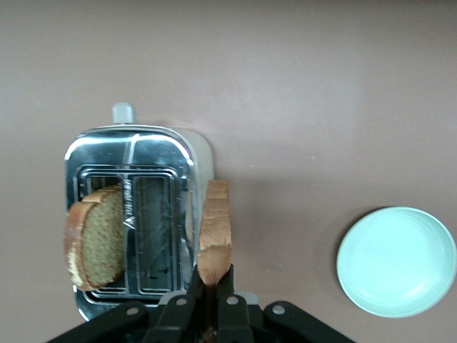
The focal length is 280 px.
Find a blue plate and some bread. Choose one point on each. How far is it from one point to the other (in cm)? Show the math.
Blue plate: pixel (395, 261), depth ≈ 48.8 cm
Bread: pixel (94, 241), depth ≈ 29.2 cm
Offset across the image ≈ 44.6 cm
Depth offset = 48.8 - 29.2 = 19.6 cm
Straight-line distance = sqrt(offset across the image^2 + depth offset^2) = sqrt(44.6^2 + 19.6^2) = 48.7 cm
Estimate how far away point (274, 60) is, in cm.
45.9
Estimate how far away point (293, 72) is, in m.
0.460
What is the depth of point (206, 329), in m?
0.130
